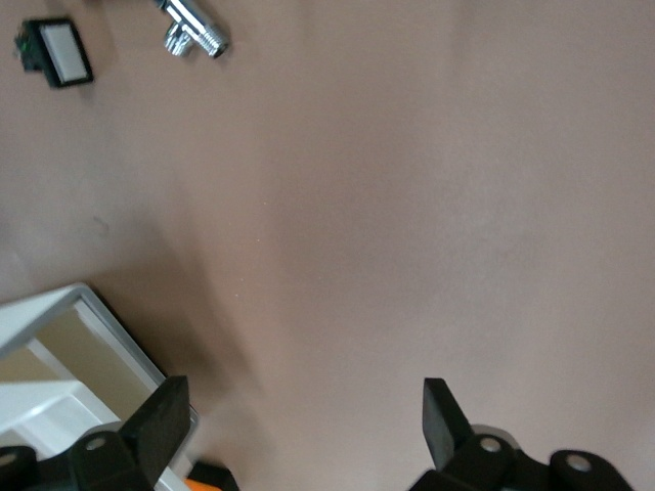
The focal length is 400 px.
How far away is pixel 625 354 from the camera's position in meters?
0.322

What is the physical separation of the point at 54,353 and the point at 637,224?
1.937 feet

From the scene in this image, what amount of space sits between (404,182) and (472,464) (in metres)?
0.233

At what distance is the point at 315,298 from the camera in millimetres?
398

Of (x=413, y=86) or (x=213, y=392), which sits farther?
(x=213, y=392)

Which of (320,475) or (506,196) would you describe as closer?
(506,196)

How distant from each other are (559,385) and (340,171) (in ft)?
0.912

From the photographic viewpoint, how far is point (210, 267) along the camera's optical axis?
42.3 centimetres

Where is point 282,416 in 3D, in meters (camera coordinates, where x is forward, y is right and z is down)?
(0.534, -0.065, 0.226)

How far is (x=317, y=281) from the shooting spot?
0.385 meters

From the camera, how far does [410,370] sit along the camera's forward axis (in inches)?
16.14

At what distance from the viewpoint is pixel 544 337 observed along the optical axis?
33.7 centimetres

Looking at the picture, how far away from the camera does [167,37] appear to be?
0.284 m

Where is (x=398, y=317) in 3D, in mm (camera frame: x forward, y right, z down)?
(377, 64, 64)

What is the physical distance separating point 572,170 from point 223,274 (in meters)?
0.328

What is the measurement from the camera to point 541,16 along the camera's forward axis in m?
0.225

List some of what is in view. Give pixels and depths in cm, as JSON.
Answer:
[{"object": "chrome fitting", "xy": [192, 26], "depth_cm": 27.3}]

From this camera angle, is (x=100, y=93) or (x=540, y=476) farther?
(x=100, y=93)
